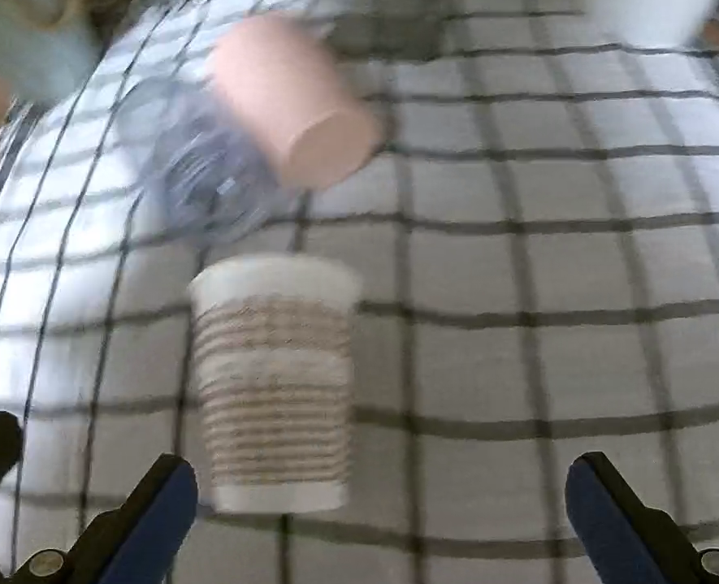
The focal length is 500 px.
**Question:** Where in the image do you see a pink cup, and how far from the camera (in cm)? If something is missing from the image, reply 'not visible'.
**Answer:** <291, 105>, 25 cm

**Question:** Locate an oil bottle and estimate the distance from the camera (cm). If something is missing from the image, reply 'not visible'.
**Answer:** not visible

